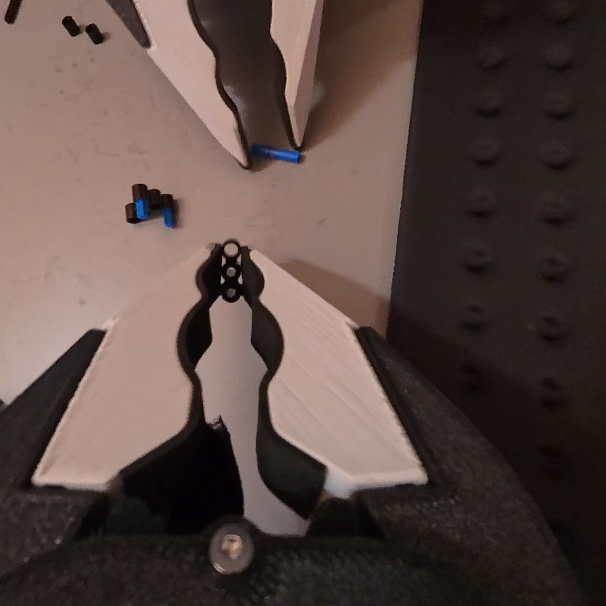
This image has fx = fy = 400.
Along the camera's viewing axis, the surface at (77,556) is 4.8 centimeters out.
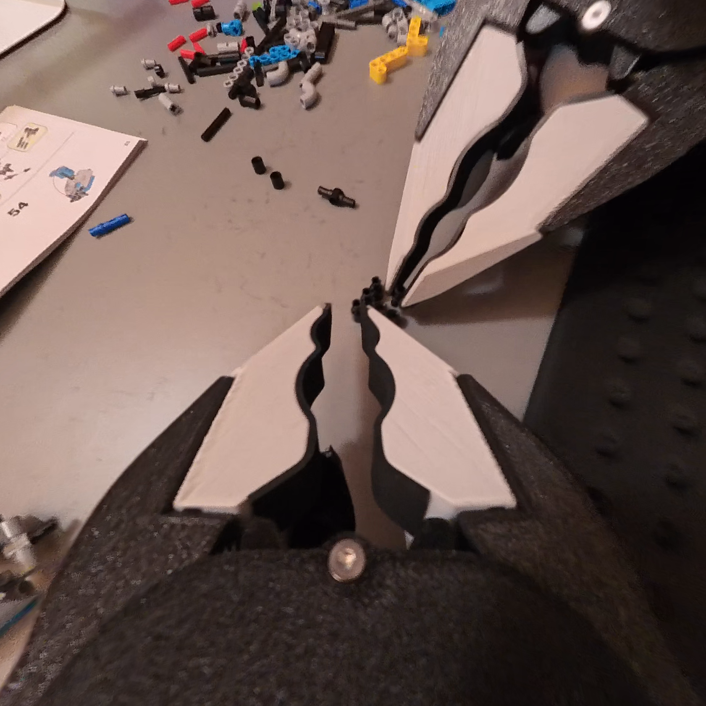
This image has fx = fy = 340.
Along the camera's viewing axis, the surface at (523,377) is 16.5 centimeters out.
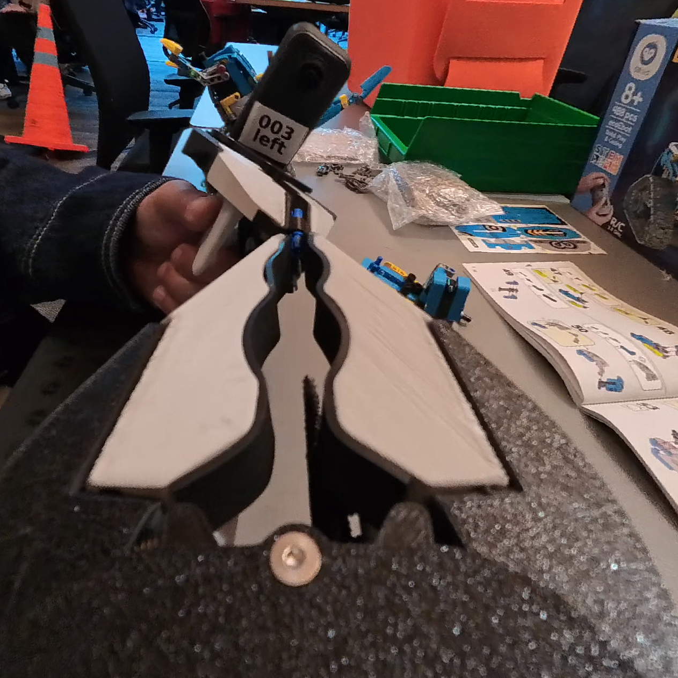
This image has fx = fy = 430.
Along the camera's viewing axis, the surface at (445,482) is 6.9 centimeters out.
